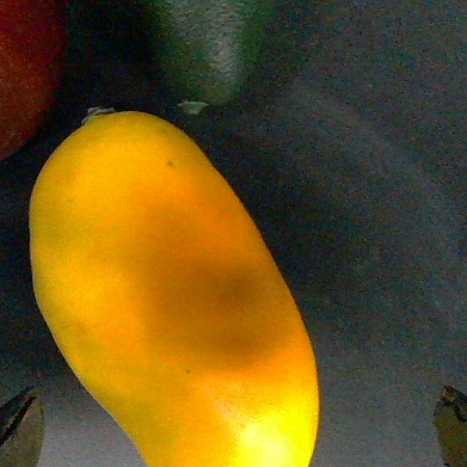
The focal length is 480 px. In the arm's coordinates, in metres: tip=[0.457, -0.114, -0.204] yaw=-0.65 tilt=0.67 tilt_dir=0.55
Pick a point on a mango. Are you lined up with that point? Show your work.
Mango: at (172, 315)
Going straight down, the gripper lands at: (222, 397)
Gap right in the picture ≈ -0.011 m
Gap up in the picture ≈ 0.018 m
Picture right, in the arm's axes = (cos(yaw), sin(yaw)) = (cos(-0.65), sin(-0.65)) = (0.796, -0.605)
Picture up, in the arm's axes = (-sin(yaw), cos(yaw)) = (0.605, 0.796)
Move = gap right * picture right + gap up * picture up = -0.011 * (0.796, -0.605) + 0.018 * (0.605, 0.796) = (0.002, 0.021) m
New position = tip + move = (0.457, -0.114) + (0.002, 0.021) = (0.459, -0.093) m
Length of the move = sqrt(0.002^2 + 0.021^2) = 0.021 m
Lined up (within 0.02 m)? 0.021 >= 0.02, so no
